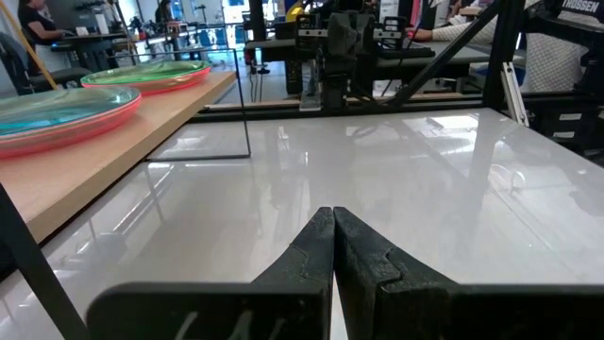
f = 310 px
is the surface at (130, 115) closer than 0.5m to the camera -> Yep.
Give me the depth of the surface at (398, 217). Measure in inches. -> About 14.5in.
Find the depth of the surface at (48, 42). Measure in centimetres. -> About 321.6cm.
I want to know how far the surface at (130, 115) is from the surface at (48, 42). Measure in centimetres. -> About 411.3cm.
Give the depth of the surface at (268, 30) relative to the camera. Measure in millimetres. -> About 1105mm.
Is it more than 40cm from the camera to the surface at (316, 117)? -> Yep.
